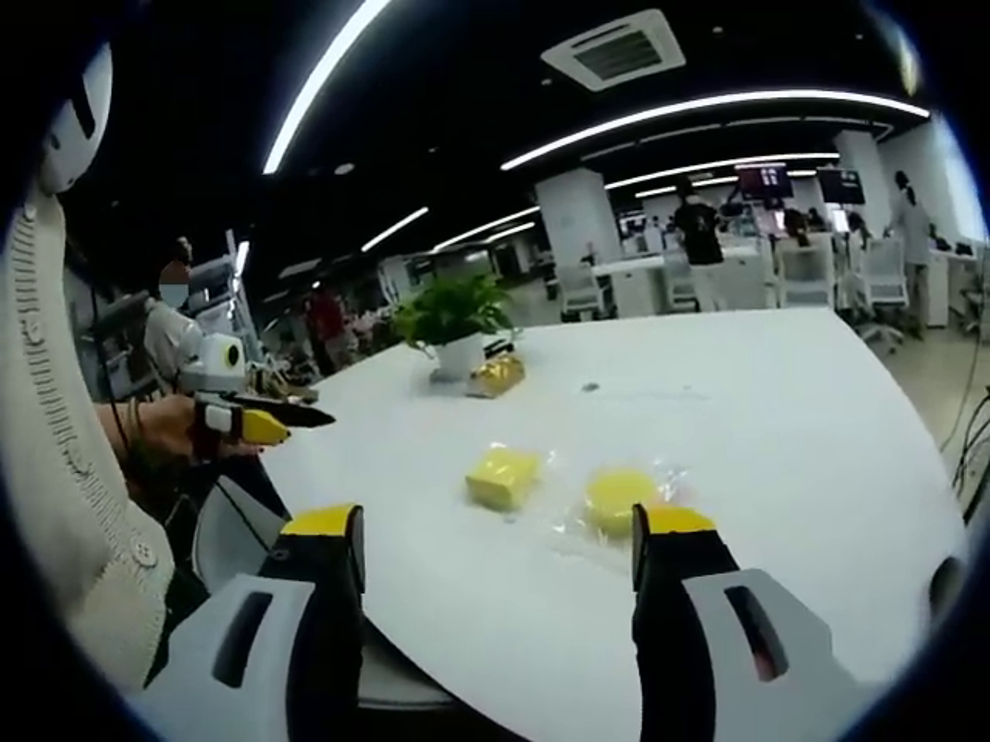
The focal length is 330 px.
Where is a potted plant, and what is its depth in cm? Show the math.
Position in the image: (458, 309)
Endpoints: (429, 288), (483, 347)
Apparent span = sqrt((483 - 429)^2 + (347 - 288)^2) = 80 px
True span ≈ 24.0 cm
Distance = focal length * true span / apparent span = 330 * 24.0 / 80 = 99.0 cm
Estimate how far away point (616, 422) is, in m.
0.531
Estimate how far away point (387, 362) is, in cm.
170.5
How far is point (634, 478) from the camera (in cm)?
33.4
